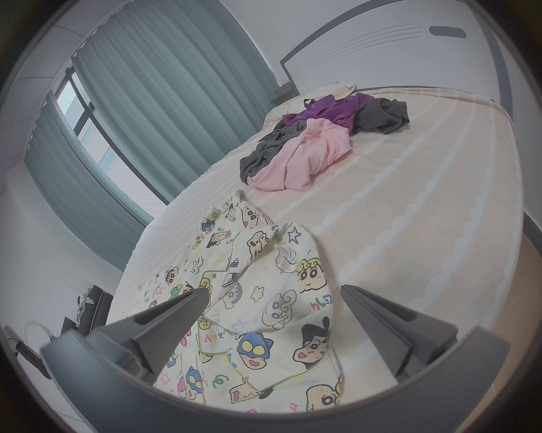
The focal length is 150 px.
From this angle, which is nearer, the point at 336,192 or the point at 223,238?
the point at 336,192

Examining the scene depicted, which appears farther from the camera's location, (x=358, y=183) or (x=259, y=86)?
(x=259, y=86)

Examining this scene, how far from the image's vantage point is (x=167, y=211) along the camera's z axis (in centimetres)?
97.0

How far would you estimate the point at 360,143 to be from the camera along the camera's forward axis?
0.954 ft

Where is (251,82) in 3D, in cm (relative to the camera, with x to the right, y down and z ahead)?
(-20.0, -139.0, 117.8)

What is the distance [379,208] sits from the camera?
172 mm

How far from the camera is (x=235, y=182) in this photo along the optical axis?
519mm

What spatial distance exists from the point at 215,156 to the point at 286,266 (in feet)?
4.989

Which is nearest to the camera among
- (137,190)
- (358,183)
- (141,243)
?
(358,183)

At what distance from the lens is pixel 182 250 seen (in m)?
0.395

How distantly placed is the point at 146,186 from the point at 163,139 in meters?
0.599

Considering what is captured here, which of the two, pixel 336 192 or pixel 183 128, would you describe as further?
pixel 183 128

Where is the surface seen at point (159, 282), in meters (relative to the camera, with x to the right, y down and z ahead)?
(-0.319, 0.189, 0.337)

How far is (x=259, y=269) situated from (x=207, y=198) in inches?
18.70

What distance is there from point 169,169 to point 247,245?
62.57 inches

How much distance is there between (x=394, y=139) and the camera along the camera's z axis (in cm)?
23.6

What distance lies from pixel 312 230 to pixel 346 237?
51mm

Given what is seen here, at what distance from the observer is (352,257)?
0.153 meters

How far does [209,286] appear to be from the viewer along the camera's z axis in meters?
0.225

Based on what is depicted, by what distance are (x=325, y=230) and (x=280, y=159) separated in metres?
0.187

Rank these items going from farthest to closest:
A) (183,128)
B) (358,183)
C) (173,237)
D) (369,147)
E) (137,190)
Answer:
(137,190) → (183,128) → (173,237) → (369,147) → (358,183)

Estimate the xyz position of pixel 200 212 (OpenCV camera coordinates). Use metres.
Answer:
(-0.259, -0.017, 0.514)

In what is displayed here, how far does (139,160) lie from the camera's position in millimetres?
1147
